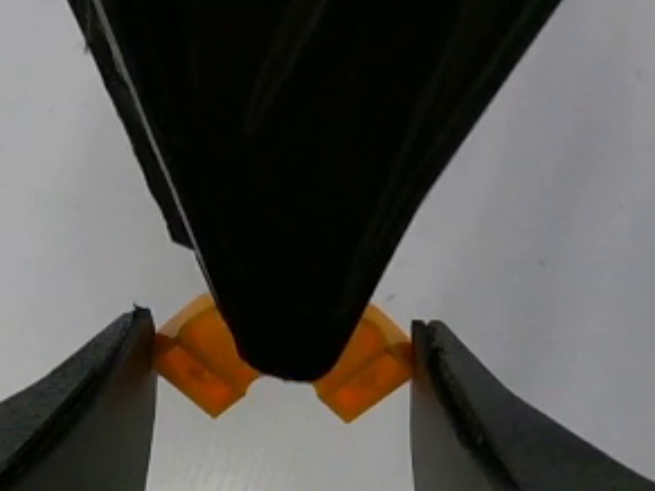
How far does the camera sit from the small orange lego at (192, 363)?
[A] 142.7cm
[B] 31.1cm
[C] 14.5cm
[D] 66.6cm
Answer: C
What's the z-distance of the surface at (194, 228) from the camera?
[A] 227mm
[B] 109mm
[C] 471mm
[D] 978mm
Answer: B
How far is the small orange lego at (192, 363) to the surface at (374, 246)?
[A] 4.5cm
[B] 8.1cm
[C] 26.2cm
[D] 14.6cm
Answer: A
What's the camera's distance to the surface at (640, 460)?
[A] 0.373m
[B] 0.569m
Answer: A
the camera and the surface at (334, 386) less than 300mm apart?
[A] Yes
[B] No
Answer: A
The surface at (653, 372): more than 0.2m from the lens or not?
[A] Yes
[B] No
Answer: A
